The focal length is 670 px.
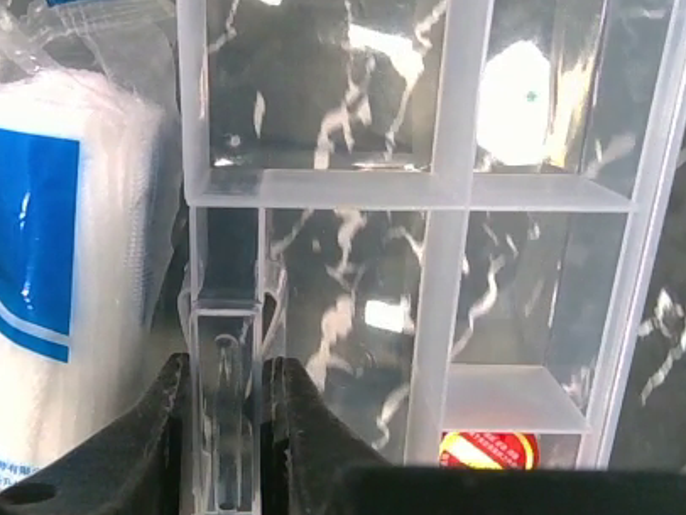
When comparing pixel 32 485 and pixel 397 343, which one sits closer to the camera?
pixel 32 485

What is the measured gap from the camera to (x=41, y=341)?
0.374ft

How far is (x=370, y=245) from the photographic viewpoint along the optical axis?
0.184 meters

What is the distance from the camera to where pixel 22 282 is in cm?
11.1

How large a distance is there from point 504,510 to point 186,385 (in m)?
0.095

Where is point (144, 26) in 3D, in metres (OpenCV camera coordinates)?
(-0.036, -0.041, 0.118)

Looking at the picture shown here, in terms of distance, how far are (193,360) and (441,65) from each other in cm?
9.2

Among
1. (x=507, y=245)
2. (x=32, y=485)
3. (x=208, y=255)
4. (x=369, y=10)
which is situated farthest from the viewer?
(x=507, y=245)

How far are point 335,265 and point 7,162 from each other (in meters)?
0.097

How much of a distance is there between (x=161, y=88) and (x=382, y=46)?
71 mm

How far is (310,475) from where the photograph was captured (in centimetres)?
7.7

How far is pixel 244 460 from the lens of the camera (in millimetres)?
146

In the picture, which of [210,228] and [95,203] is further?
[210,228]

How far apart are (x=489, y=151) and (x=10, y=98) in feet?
0.392

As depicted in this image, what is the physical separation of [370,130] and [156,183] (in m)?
0.073

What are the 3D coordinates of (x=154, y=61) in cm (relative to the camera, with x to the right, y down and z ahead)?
(-3.4, -3.5, 11.7)

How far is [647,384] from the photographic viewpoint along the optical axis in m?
0.205

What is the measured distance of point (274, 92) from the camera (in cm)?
17.0

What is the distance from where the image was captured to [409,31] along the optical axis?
0.169 m

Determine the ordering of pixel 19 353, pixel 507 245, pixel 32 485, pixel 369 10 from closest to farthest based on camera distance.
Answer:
pixel 32 485
pixel 19 353
pixel 369 10
pixel 507 245

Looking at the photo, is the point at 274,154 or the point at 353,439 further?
the point at 274,154

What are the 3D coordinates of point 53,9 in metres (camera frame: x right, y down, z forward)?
(-0.050, -0.043, 0.112)

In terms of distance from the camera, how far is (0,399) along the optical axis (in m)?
0.119
